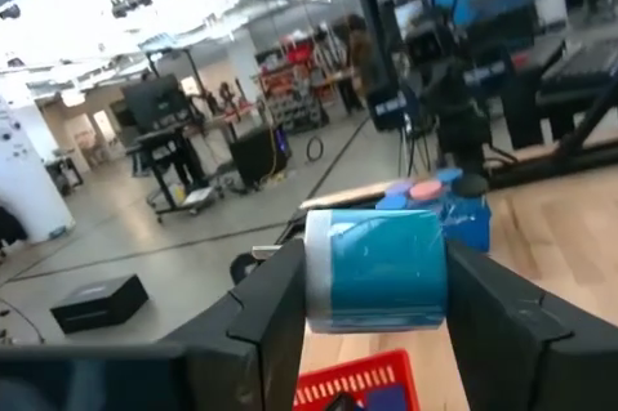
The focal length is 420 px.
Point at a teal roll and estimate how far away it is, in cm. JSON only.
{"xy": [374, 268], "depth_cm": 9.7}
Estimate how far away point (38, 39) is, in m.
4.634
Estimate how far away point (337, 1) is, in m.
5.106
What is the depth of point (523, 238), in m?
0.564
